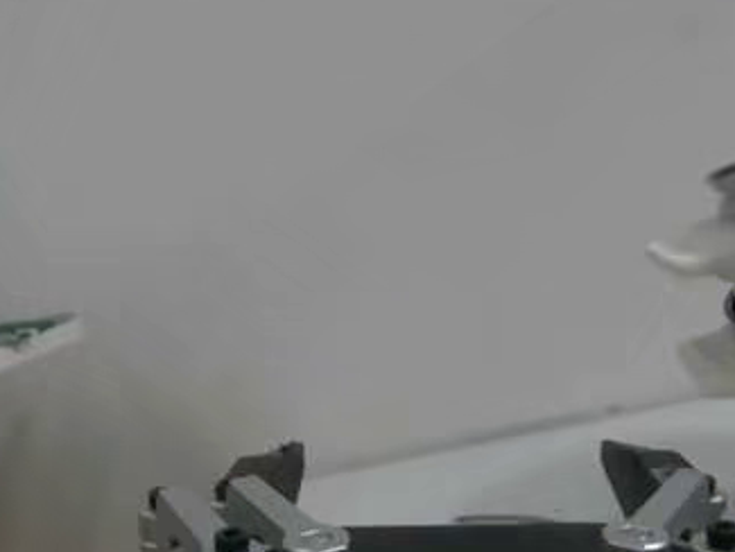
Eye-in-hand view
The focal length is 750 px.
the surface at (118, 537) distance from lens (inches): 31.3
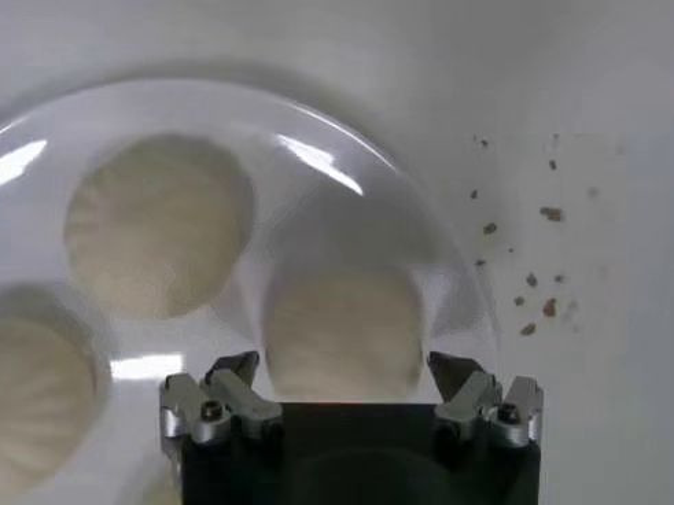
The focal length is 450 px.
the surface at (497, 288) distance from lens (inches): 10.6
